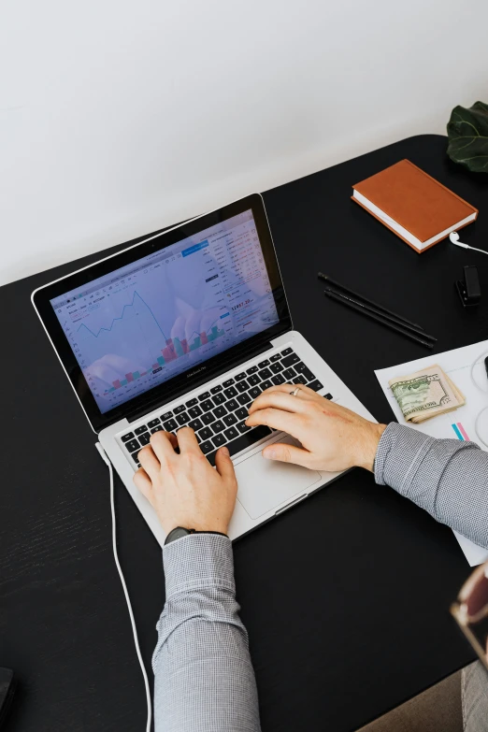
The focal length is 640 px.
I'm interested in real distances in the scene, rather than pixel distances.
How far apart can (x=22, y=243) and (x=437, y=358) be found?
80cm

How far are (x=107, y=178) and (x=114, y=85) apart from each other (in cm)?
18

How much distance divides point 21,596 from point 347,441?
50 cm

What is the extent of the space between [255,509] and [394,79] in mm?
1025

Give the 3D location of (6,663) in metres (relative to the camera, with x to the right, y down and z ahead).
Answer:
(-0.30, 0.38, 0.81)

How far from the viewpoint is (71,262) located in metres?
1.26

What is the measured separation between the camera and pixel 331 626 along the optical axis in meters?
0.82

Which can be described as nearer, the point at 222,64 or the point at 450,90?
the point at 222,64

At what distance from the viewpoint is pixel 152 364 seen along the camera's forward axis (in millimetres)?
983

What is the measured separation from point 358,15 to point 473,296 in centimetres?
60

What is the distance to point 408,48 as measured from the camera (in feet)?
4.47

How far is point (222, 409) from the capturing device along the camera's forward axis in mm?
997

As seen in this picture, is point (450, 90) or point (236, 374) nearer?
point (236, 374)

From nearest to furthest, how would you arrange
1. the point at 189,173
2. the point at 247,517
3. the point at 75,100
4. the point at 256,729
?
the point at 256,729, the point at 247,517, the point at 75,100, the point at 189,173

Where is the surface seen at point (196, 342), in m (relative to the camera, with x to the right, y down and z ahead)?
(-0.07, -0.04, 1.00)

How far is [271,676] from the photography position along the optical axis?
788 mm

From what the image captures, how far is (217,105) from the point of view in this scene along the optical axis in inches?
48.8

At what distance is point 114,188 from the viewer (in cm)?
125

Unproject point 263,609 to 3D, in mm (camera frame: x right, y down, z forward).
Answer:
(25, 317, 833)

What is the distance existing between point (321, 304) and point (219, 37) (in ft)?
1.67

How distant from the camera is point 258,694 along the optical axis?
2.55 ft

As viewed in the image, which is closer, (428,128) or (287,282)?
(287,282)

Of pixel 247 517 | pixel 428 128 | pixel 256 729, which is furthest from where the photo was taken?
pixel 428 128
